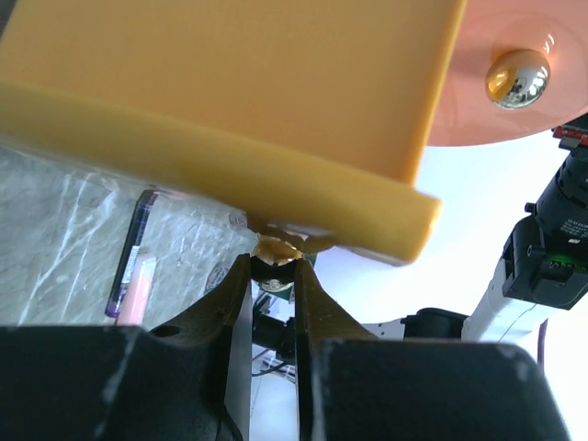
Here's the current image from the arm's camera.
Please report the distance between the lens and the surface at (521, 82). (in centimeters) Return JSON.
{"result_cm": 14.1}
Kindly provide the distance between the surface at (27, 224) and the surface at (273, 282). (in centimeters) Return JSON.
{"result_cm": 14.3}
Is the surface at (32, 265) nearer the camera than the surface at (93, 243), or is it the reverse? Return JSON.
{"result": "surface at (32, 265)"}
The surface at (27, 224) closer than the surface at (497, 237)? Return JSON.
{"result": true}
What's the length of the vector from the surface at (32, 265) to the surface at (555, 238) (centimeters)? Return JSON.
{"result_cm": 38.3}
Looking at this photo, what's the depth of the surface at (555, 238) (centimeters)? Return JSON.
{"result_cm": 30.2}
